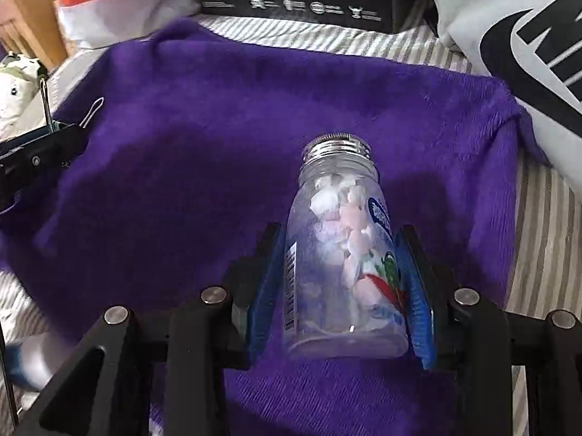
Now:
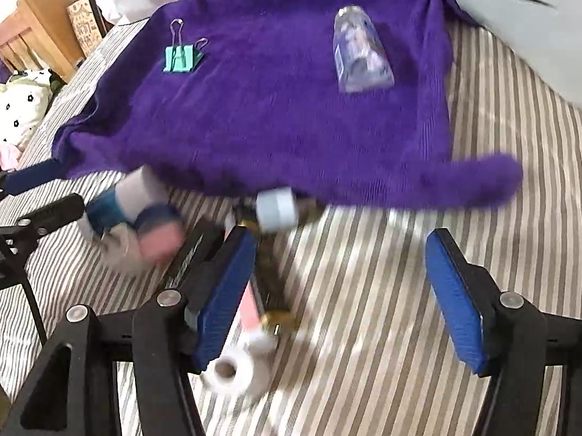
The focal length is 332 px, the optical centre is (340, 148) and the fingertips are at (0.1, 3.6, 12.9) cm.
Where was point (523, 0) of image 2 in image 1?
out of view
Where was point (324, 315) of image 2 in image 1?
out of view
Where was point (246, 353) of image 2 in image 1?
out of view
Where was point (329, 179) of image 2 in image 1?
out of view
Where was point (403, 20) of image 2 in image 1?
[443, 143]
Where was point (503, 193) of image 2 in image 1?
out of view
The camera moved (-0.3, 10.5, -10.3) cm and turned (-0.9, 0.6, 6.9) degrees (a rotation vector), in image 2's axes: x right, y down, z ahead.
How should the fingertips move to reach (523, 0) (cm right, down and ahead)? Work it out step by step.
Match in image 1: out of view, so can't triangulate
Depth by eye ≈ 19.2 cm
Right of the camera ≈ 12.9 cm
Down from the camera ≈ -10.4 cm
Offset = (right, down, depth) - fingertips = (12.9, -10.4, 19.2) - (0.1, 3.6, 12.9) = (12.8, -14.0, 6.3) cm
Between the fingers? no
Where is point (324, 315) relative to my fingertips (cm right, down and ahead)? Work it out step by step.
Match in image 1: out of view, so can't triangulate
Depth by eye ≈ 16.4 cm
Right of the camera ≈ -0.9 cm
Down from the camera ≈ 9.1 cm
Offset = (right, down, depth) - fingertips = (-0.9, 9.1, 16.4) - (0.1, 3.6, 12.9) = (-1.0, 5.5, 3.5) cm
Between the fingers? no
